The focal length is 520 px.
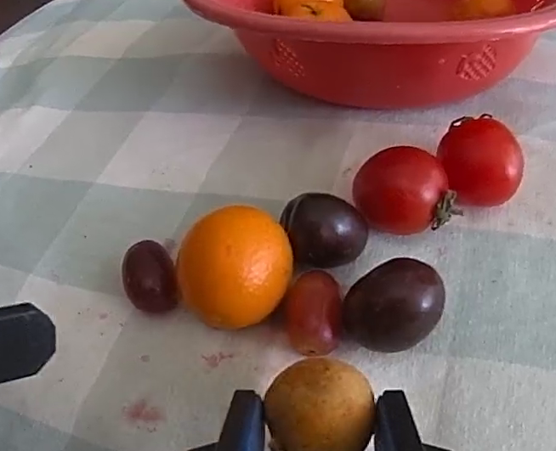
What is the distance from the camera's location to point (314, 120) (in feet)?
0.757

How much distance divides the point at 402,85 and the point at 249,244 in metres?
0.099

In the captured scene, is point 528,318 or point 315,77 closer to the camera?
point 528,318

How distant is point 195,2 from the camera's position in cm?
20.6

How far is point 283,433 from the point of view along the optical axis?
110 millimetres

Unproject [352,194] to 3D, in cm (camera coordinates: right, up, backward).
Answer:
(2.6, 1.1, -18.2)

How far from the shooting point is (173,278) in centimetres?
16.9

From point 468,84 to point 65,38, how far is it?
11.44 inches

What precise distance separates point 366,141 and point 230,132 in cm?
6.1

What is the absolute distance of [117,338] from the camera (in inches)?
6.56

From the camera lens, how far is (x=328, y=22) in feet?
0.574

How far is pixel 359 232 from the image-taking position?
0.166 m

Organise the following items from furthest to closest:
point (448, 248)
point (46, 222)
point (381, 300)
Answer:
point (46, 222) → point (448, 248) → point (381, 300)

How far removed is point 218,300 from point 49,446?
0.073 m

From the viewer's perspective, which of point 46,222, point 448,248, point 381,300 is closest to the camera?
point 381,300

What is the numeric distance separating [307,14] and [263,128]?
6.6 cm

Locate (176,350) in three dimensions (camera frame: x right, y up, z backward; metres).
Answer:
(-0.033, -0.039, -0.161)

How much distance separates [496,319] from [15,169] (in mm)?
232

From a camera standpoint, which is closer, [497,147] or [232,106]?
[497,147]

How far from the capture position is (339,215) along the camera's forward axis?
164 millimetres

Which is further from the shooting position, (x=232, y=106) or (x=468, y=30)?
(x=232, y=106)

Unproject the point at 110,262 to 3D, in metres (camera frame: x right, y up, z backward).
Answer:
(-0.063, -0.013, -0.190)

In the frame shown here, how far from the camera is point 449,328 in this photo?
153 mm
